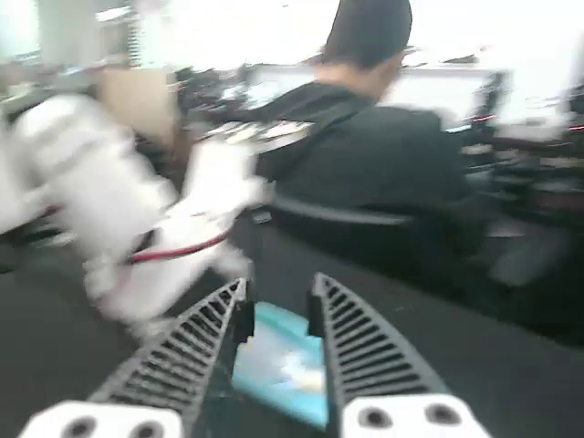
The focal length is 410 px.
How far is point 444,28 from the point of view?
2439mm

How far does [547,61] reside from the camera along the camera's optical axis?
2.10 metres

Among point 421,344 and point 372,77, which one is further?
point 372,77

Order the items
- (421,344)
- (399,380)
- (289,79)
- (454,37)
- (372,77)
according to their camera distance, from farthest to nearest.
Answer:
(289,79) > (454,37) > (372,77) > (421,344) > (399,380)

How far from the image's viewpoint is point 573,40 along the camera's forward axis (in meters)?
2.01

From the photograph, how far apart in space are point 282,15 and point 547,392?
309.3cm

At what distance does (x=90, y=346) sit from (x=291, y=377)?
215 millimetres

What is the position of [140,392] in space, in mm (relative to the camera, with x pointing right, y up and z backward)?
(-29, -35, -82)

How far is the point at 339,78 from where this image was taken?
0.75 metres

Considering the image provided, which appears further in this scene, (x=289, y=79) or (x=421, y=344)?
(x=289, y=79)

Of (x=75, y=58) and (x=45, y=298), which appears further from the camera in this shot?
(x=75, y=58)

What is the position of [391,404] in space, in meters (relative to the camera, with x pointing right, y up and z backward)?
(0.019, -0.035, -0.077)

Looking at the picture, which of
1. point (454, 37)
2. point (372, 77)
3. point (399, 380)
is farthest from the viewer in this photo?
point (454, 37)

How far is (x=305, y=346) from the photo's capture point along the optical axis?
1.306 feet

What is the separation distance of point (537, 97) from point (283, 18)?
176.6cm

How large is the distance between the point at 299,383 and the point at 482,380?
160 millimetres

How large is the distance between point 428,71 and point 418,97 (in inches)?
6.27

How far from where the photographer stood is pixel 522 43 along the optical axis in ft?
7.15

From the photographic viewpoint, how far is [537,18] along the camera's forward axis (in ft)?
6.95

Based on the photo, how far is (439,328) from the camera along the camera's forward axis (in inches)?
16.77

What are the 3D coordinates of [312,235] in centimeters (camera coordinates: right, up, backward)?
(3.8, -3.1, -63.8)

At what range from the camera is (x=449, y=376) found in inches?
14.56

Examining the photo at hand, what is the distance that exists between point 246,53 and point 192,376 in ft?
11.02
